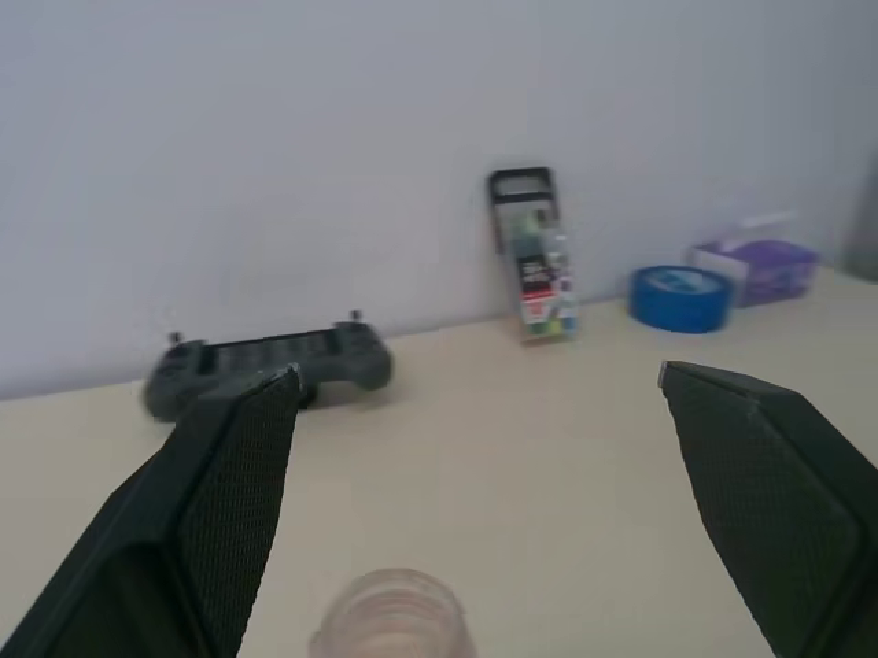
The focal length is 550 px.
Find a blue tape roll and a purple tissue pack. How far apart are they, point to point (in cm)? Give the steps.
Blue tape roll: pixel (682, 295), depth ≈ 62.4 cm
Purple tissue pack: pixel (756, 265), depth ≈ 67.2 cm
Difference in the image plane ≈ 12.2 cm
Depth difference = 67.2 - 62.4 = 4.8 cm
Straight-line distance = √(difference in the image plane² + depth difference²) = √(12.2² + 4.8²) = 13.1 cm
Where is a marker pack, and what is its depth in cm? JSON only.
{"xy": [531, 257], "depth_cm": 61.5}
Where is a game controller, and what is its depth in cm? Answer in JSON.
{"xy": [277, 351], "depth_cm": 51.3}
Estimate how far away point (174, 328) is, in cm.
57.1
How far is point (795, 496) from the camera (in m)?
0.067
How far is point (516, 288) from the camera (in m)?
0.610
